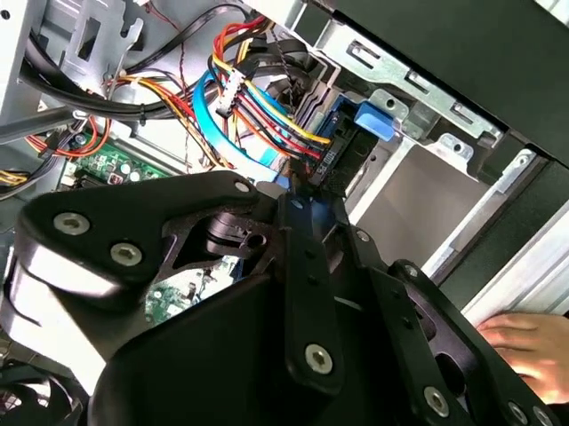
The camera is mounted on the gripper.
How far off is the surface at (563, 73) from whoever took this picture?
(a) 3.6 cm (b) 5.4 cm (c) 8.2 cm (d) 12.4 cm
d
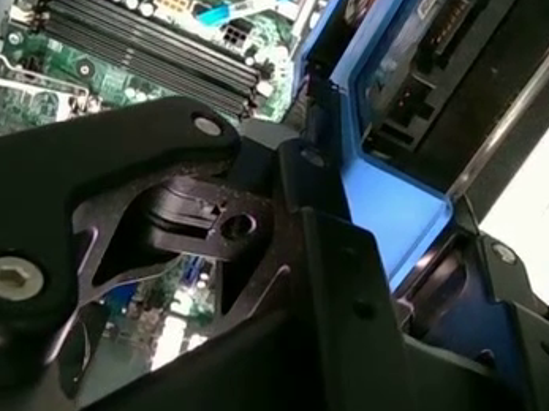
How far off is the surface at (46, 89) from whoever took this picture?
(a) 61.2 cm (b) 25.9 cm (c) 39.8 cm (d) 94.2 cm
c
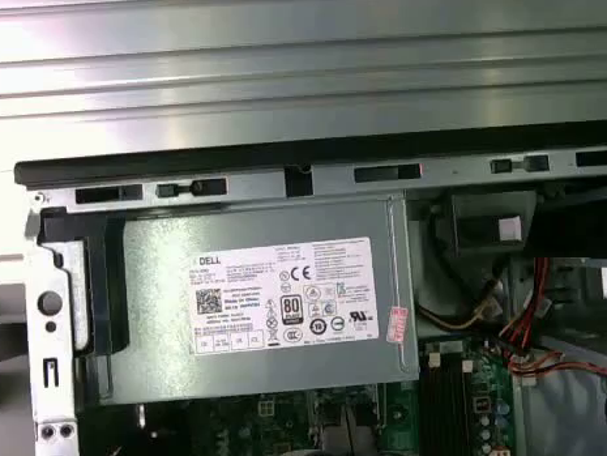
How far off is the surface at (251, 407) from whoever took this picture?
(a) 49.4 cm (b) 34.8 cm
b
